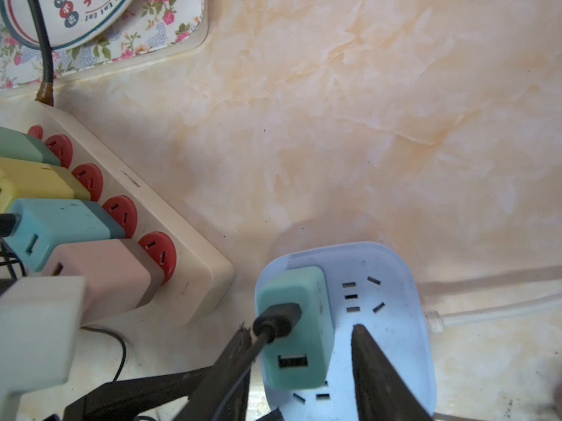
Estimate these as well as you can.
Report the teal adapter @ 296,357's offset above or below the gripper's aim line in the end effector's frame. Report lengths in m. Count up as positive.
-0.008
